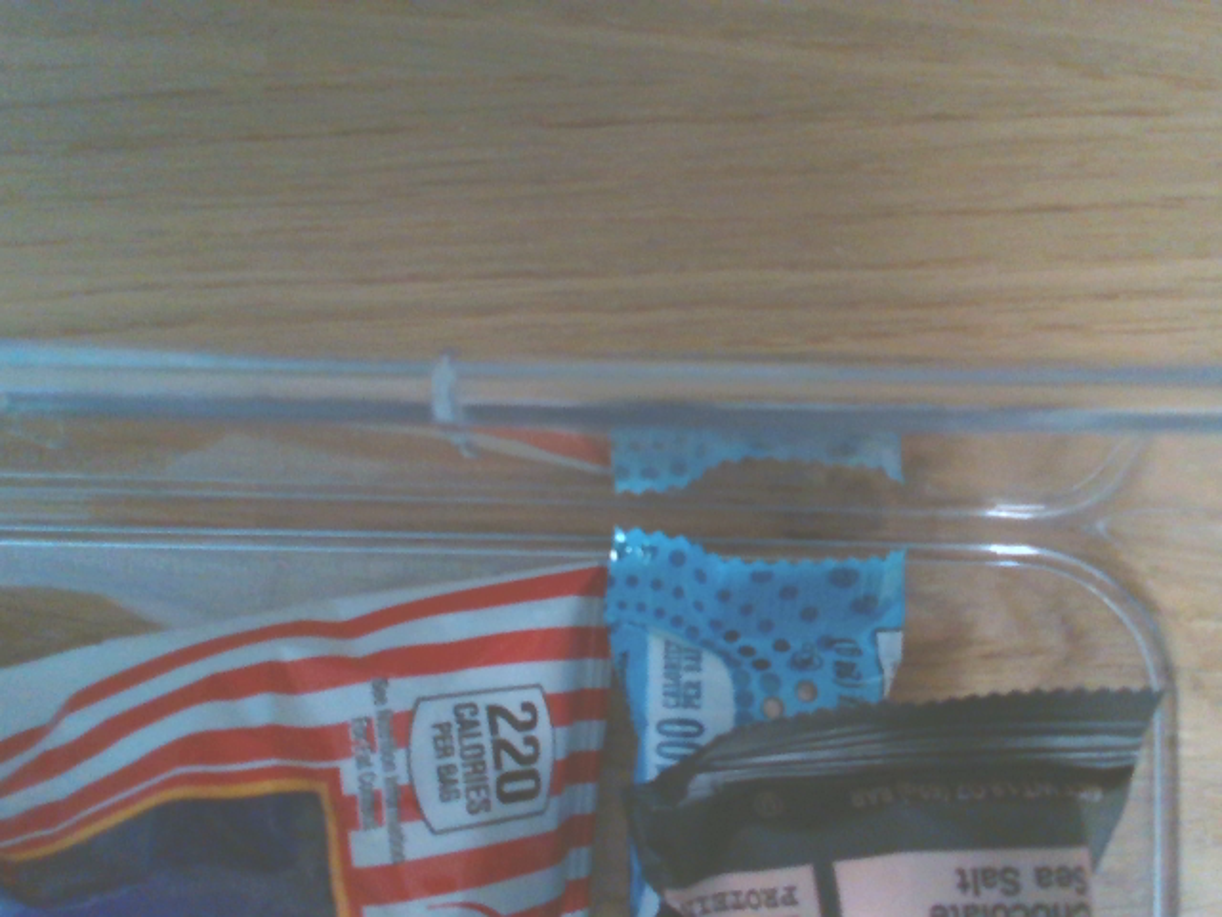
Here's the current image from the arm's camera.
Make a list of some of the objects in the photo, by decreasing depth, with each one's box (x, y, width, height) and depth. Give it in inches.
- clear plastic container: [0, 348, 1222, 569]; 6.8 in
- blue snack bar wrapper: [605, 529, 300, 254]; 6.1 in
- red striped snack bag: [0, 567, 609, 350]; 5.5 in

